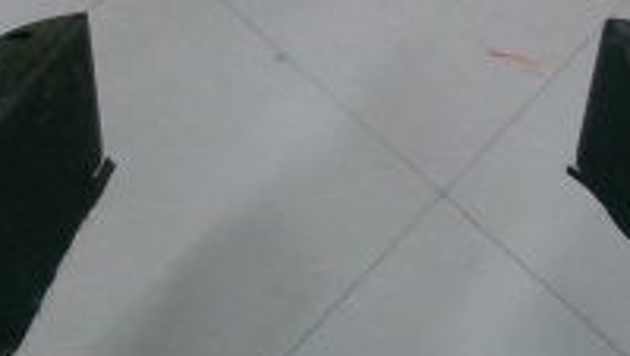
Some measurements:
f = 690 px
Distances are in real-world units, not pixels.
Measure point (269, 190) to point (389, 124), straight line. A rough figure will do.
Answer:
They're about 3 centimeters apart.
Measure point (407, 291) to point (165, 14), straight line. A rough figure will do.
Answer:
They're about 9 centimeters apart.
Measure point (439, 165) to point (263, 77), straight line. A rough figure will do.
Answer:
They're about 5 centimeters apart.
point (407, 291) vs point (165, 14), which is further away
Answer:
Point (165, 14) is deeper.
Looking at this photo, what's the depth of point (263, 77)? A rough figure will do.
Answer:
Somewhere near 16 centimeters.
i need the depth for point (278, 23)
A rough figure will do.
Answer:
It's roughly 17 centimeters from the lens.
What's the depth of point (439, 165) in this frame? A rough figure will do.
Answer:
Looks like 16 centimeters.
